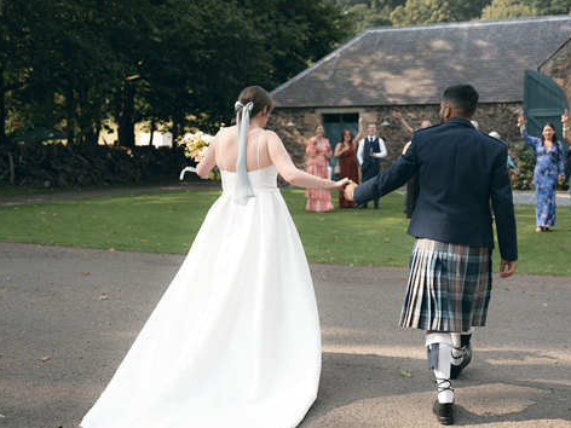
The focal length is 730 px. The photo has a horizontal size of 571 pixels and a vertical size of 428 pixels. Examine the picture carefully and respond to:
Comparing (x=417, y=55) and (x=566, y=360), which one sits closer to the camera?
(x=566, y=360)

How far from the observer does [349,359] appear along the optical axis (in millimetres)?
5535

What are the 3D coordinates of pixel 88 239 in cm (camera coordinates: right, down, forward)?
(-345, 46, 1290)

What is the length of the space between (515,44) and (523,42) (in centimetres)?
29

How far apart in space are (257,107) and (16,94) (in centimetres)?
2659

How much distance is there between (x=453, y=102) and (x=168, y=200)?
714 inches

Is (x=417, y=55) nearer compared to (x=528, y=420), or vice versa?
(x=528, y=420)

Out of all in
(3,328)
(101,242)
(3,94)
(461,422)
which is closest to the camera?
(461,422)

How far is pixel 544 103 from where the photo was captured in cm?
2514

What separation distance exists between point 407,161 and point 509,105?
24.8 meters

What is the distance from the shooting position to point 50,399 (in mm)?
4602

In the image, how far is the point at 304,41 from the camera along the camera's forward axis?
37.5 meters

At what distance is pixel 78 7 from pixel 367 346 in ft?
74.5

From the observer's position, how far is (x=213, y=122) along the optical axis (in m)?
34.8

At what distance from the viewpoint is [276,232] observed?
4.77 m

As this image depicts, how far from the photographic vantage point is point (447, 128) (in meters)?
4.39

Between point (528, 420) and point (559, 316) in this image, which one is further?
point (559, 316)

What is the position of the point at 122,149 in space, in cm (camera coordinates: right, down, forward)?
(-733, -292, 3305)

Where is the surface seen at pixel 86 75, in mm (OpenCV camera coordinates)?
(-7338, -5111, 27021)

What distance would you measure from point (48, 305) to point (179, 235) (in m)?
6.60

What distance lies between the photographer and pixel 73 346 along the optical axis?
19.2 feet

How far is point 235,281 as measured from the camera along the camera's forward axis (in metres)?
4.55

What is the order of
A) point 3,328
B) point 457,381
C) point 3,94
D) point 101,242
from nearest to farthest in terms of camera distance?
point 457,381 < point 3,328 < point 101,242 < point 3,94
